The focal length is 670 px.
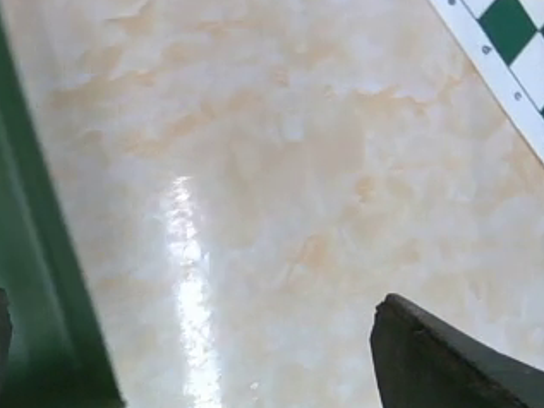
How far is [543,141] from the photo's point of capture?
0.454 m

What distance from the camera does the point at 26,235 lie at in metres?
0.294

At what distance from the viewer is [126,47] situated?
1.051 feet

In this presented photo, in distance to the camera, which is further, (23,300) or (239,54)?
(239,54)

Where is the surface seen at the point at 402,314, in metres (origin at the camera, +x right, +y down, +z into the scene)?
(0.025, 0.021, 0.133)

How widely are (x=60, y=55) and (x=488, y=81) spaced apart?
0.262m

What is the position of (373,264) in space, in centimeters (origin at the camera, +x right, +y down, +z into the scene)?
(5.6, 3.5, 38.9)

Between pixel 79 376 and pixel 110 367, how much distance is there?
49mm

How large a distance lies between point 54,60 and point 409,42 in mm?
207

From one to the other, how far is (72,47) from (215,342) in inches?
6.37

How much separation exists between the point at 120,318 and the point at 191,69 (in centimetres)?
12.8

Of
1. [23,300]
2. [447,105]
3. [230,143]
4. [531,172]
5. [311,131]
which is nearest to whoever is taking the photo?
[23,300]

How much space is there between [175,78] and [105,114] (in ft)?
0.134

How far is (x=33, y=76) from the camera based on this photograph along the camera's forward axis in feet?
0.979

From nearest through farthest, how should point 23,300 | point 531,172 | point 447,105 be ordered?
point 23,300 < point 447,105 < point 531,172

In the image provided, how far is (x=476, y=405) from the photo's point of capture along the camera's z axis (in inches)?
3.87

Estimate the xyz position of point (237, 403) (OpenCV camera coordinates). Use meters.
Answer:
(-0.018, 0.104, 0.347)

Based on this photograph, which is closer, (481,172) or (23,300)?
(23,300)

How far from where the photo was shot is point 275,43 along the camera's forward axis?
0.360 m

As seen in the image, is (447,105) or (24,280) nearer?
(24,280)

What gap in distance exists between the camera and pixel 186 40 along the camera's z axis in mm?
335

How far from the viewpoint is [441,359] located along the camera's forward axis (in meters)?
0.111

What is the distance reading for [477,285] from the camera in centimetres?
42.7
